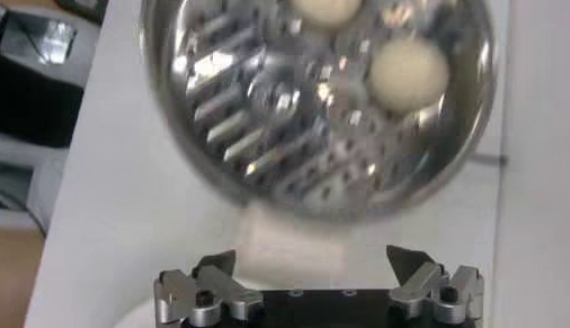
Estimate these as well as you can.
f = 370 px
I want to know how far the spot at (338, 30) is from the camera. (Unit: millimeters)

370 mm

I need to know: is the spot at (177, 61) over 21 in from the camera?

no

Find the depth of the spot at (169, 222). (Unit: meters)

0.469 m

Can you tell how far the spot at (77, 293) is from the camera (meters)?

0.442 m

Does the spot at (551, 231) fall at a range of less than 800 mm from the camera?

yes

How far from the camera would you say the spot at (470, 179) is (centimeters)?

53.5 cm

